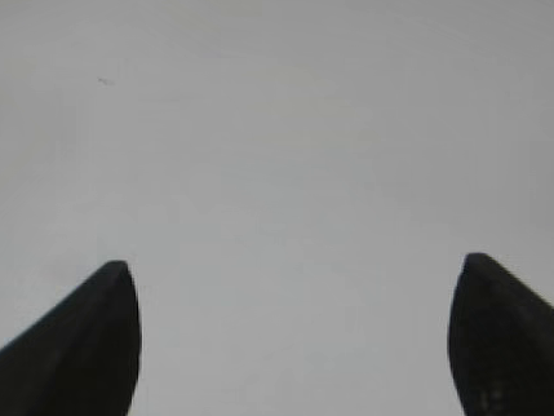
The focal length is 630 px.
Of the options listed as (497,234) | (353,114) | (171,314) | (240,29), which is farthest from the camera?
(240,29)

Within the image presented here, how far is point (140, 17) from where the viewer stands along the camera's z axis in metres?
0.497

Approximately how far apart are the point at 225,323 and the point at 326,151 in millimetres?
142

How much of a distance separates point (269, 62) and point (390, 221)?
163mm

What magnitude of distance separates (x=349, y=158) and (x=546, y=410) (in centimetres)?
34.9

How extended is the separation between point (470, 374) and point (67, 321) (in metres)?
0.068

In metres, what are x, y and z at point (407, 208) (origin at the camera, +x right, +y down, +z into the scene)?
(0.084, 0.000, 0.406)

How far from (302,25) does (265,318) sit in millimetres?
260

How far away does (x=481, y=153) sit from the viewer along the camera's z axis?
1.438 ft

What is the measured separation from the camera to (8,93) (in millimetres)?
439

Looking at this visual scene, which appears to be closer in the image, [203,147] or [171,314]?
[171,314]

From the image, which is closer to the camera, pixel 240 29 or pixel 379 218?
pixel 379 218

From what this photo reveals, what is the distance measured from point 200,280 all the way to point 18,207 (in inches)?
4.71

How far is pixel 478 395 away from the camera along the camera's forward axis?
4.29 inches

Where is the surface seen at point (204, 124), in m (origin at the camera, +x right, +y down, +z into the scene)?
(-0.050, -0.057, 0.436)

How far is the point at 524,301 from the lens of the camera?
0.329 ft

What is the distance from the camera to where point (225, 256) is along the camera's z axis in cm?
37.6

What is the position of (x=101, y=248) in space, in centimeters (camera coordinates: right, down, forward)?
(-10.1, 2.3, 37.4)

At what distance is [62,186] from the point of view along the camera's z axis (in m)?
0.398

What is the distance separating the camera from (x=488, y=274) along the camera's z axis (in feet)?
0.362

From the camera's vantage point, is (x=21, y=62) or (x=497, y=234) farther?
(x=21, y=62)

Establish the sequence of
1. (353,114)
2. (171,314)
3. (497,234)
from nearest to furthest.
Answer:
1. (171,314)
2. (497,234)
3. (353,114)

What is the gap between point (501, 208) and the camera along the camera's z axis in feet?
1.349
